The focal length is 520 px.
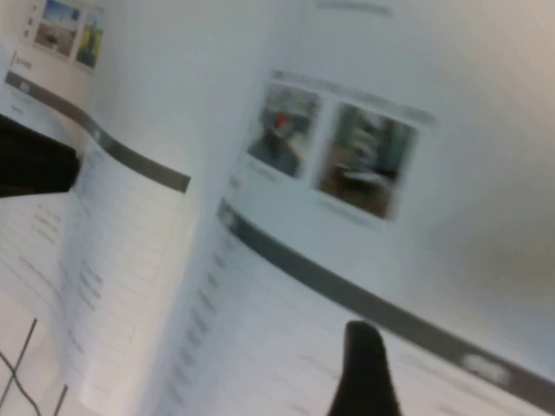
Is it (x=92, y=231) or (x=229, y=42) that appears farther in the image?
(x=92, y=231)

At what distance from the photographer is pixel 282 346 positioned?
0.582 ft

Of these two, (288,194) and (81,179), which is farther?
(81,179)

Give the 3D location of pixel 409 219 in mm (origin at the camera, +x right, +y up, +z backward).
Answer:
(40, 0, -156)

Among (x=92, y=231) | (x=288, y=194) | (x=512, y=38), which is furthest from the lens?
(x=92, y=231)

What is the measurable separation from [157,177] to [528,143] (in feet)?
0.49

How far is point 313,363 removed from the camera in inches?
6.70

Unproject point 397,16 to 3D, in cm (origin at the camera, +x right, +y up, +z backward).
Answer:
(3.7, 6.2, -16.2)

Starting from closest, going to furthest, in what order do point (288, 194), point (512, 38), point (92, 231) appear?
1. point (512, 38)
2. point (288, 194)
3. point (92, 231)

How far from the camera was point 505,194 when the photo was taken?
0.470 feet

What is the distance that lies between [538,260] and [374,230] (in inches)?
1.78

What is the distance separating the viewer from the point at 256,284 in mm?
187

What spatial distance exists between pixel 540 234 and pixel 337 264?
0.190 feet

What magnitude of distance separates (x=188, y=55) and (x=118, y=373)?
0.14 meters

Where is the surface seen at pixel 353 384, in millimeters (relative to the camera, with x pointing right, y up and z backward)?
(13, -28, -89)

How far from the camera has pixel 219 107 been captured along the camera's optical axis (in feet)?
0.69

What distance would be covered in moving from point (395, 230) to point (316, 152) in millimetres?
38

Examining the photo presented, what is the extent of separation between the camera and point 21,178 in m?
0.25

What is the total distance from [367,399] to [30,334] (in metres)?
0.26

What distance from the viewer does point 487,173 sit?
146 mm

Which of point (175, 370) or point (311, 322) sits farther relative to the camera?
point (175, 370)

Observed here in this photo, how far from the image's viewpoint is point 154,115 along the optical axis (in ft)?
0.77

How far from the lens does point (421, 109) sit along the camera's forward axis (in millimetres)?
156
